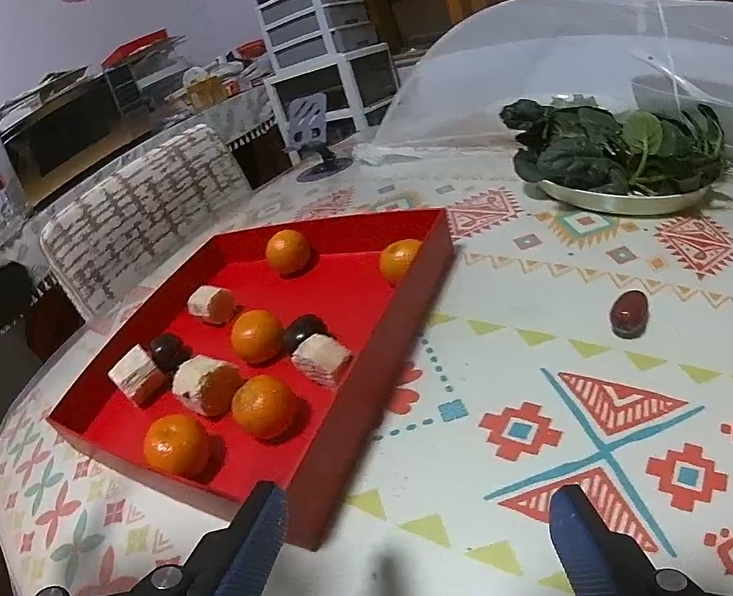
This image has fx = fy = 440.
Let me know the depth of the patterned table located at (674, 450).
It's about 14.6 centimeters away.

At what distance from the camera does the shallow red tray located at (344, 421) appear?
19.0 centimeters or so.

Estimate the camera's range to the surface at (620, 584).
Its depth is about 5.9 centimeters.

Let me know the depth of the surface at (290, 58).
Roughly 149.8 centimeters from the viewpoint.

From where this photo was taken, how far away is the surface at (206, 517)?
It's about 19.3 centimeters away.

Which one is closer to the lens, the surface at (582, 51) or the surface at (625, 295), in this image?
Looks like the surface at (625, 295).

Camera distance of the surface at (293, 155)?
Maybe 174.6 centimeters.

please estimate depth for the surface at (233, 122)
Roughly 151.8 centimeters from the viewpoint.

